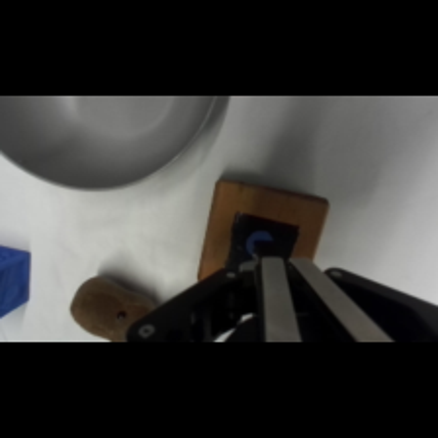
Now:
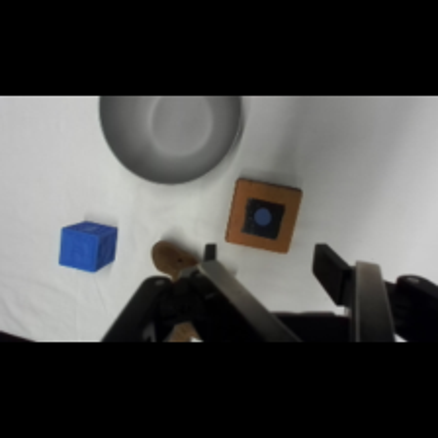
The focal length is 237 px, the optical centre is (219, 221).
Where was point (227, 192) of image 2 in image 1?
[203, 200]
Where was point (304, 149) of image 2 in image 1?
[329, 132]
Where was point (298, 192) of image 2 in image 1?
[322, 204]
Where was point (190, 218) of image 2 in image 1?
[144, 239]
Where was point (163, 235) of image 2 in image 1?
[102, 265]
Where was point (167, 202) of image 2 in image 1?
[106, 214]
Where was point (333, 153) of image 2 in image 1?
[376, 140]
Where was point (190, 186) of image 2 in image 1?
[143, 189]
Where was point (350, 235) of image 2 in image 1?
[394, 270]
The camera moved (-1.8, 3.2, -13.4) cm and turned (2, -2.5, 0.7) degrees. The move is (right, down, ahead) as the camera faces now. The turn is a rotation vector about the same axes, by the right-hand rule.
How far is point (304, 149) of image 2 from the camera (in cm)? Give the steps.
Same point in image 1: (329, 132)
Lens distortion: small
Corrected for the turn = (329, 132) rotated by (-2, 2.5, -0.7) degrees = (339, 138)
Disparity in x = 339 - 304 = 35 px
Pixels from centre = 339 - 219 = 120 px
Depth = (focal length * move right - pixels from centre * move ahead) / disparity = (237 * (-1.8) - 120 * (-13.4)) / 35 = (-426.6 - (-1608)) / 35 = 1181.4 / 35 = 33.8 cm
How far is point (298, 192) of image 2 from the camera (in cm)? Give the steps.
Same point in image 1: (322, 204)
Lens distortion: small
Corrected for the turn = (322, 204) rotated by (-2, 2.5, -0.7) degrees = (334, 211)
Disparity in x = 334 - 298 = 36 px
Pixels from centre = 334 - 219 = 115 px
Depth = (focal length * move right - pixels from centre * move ahead) / disparity = (237 * (-1.8) - 115 * (-13.4)) / 36 = (-426.6 - (-1541)) / 36 = 1114.4 / 36 = 31.0 cm
